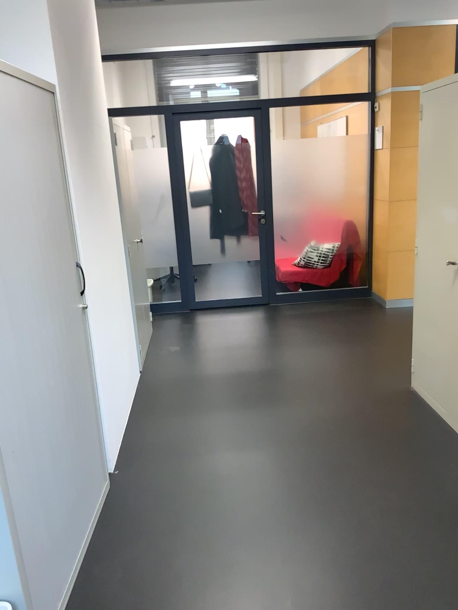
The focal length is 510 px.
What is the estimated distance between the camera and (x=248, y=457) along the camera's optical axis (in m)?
2.72

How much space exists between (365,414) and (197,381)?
1244mm

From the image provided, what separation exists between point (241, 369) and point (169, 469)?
136 cm

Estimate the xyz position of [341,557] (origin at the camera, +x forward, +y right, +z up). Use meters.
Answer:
(2.00, 0.45, -1.02)

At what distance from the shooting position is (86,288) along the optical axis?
2.36 meters

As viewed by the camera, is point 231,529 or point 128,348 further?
point 128,348

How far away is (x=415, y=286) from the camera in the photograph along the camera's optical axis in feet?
10.6

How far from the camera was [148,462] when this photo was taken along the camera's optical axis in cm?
273

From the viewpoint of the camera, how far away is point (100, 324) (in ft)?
8.81

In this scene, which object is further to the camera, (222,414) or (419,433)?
(222,414)

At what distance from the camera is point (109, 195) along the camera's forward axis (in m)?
3.18

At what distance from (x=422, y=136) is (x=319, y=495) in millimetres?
2049

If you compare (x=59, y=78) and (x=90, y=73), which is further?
(x=90, y=73)

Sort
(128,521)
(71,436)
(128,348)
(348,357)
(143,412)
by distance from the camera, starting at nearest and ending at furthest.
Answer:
(71,436) < (128,521) < (143,412) < (128,348) < (348,357)

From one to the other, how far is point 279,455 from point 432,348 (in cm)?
109

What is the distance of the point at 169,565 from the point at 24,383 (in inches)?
38.2

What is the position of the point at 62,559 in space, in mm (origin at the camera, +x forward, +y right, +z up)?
(1908, -624, -985)

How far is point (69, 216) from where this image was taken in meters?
2.19

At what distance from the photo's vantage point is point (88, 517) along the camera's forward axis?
2.24 metres

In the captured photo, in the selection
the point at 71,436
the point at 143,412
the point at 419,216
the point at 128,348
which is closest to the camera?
the point at 71,436

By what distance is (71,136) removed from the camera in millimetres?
2537

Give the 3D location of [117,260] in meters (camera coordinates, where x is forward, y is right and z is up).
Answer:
(3.38, -0.74, 0.26)

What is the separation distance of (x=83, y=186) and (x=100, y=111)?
0.62 m
